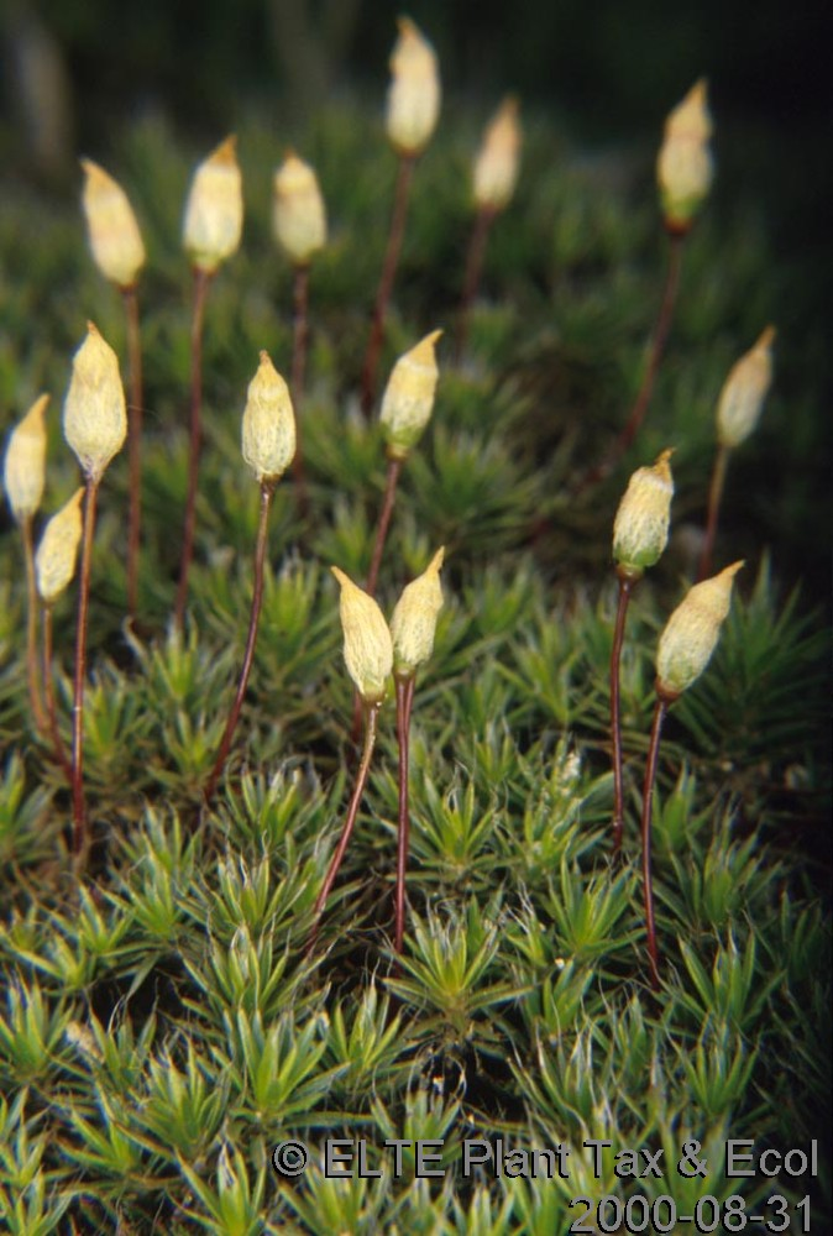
1. need distance the pale yellow capsule @ column 95, row 406 to the brown stalk @ column 79, row 676
Tell me briefly.
approx 15mm
2. So how far away from us is the brown stalk @ column 79, row 676 in this picture? Tell me briefly.
I'd estimate 100mm.
